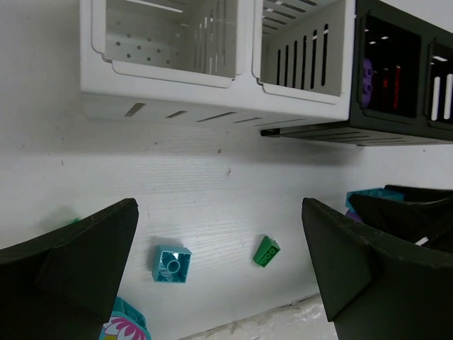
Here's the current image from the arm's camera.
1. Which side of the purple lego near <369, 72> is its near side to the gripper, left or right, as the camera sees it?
left
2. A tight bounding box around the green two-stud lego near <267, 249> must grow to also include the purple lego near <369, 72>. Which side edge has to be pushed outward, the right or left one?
right
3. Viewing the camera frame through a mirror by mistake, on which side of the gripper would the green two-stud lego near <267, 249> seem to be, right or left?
left
